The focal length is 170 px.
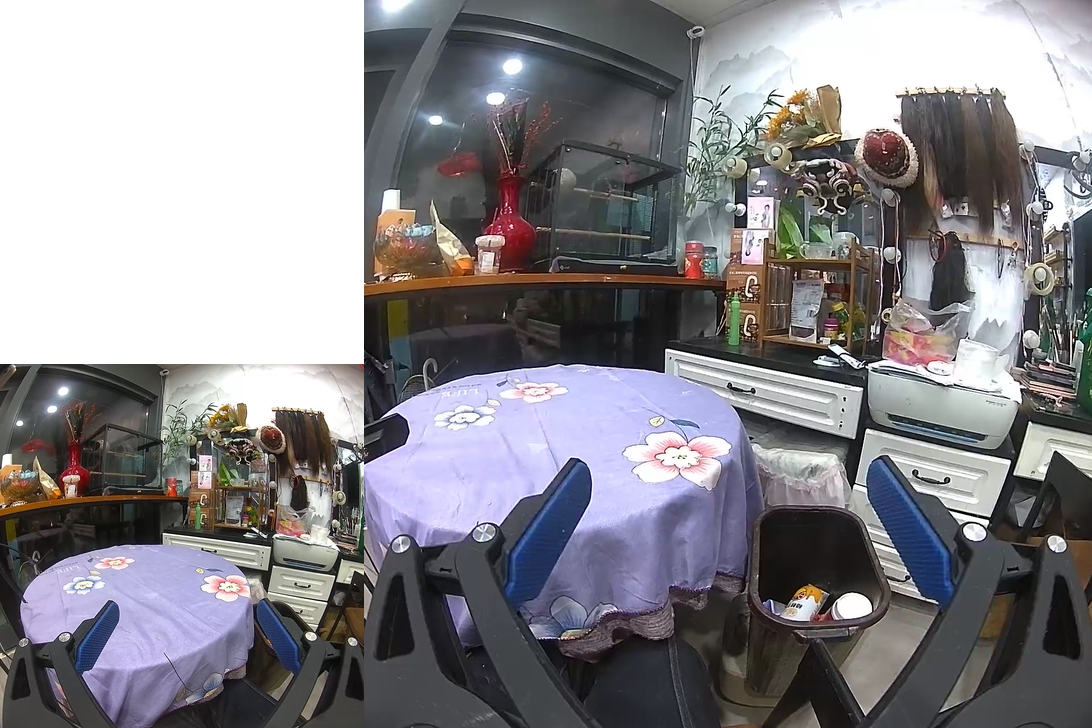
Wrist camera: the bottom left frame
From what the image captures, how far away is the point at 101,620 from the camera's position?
87 millimetres

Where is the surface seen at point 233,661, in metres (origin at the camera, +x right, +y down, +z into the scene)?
(0.114, 0.258, 0.307)

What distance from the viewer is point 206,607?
14.81 inches

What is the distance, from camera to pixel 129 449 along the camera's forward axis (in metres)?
1.369

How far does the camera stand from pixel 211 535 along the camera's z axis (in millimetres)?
1112

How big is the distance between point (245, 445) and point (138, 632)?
4.286 feet

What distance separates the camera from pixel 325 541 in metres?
0.716

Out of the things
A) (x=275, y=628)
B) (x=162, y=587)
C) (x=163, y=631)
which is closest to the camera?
(x=275, y=628)

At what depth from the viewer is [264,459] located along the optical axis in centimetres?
110.8

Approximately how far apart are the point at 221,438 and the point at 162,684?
1.579m

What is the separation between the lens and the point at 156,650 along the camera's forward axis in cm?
24.6

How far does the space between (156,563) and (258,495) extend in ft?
2.666

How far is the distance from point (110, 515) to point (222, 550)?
1693mm

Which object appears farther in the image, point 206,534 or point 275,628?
point 206,534

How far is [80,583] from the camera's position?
1.535 feet

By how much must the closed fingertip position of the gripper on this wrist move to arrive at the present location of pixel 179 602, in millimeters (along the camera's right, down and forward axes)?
(-11, 96, 269)

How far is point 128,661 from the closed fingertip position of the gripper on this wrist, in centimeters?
18.9

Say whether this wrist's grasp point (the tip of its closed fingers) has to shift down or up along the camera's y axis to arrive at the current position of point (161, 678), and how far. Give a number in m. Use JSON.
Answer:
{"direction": "down", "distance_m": 0.168}

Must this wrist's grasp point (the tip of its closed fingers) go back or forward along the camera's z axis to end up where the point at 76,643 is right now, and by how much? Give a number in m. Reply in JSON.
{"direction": "back", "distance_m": 0.065}

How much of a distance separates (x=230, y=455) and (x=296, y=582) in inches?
40.87

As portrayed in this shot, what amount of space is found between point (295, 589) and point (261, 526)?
53.2 centimetres

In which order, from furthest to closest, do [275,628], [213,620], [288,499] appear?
[288,499] > [213,620] > [275,628]

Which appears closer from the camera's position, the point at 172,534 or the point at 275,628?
the point at 275,628

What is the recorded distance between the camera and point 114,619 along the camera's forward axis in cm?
10.4

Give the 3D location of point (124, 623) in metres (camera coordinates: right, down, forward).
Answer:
(-0.119, 0.155, 0.310)

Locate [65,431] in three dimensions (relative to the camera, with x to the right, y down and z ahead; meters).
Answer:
(-0.857, -0.845, 0.822)

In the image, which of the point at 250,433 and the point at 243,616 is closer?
the point at 243,616
